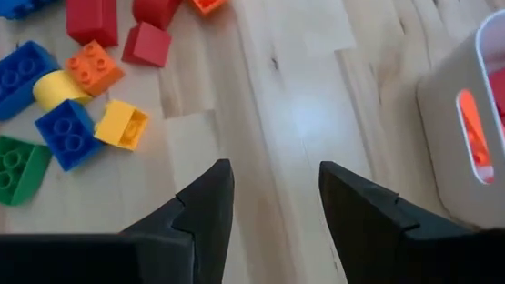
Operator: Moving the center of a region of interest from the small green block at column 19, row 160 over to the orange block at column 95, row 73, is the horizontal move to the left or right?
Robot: right
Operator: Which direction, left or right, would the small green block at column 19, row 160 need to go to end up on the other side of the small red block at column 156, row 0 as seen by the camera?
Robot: right
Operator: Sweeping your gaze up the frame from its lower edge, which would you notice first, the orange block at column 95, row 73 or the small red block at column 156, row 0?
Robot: the orange block
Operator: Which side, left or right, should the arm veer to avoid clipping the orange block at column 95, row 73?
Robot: right
